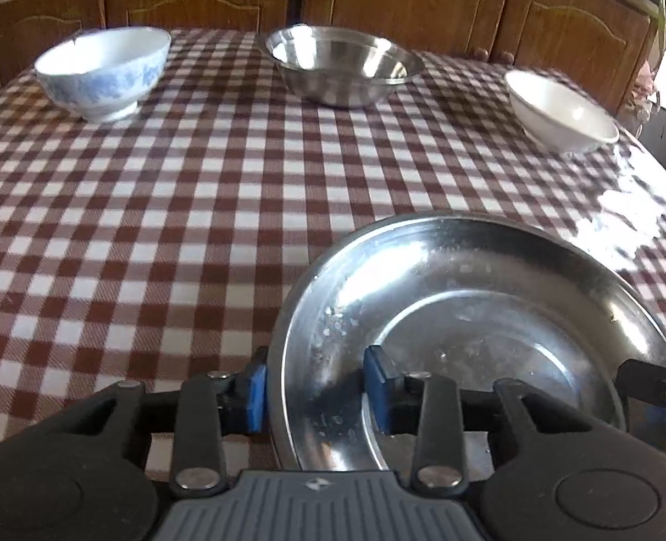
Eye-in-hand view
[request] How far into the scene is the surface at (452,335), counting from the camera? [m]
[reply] 0.187 m
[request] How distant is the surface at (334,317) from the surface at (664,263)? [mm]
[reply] 332 mm
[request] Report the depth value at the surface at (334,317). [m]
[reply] 0.173 m
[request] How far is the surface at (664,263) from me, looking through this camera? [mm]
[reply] 288 mm
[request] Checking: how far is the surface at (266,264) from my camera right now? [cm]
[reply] 23.2 cm
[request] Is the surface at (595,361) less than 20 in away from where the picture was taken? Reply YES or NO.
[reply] YES
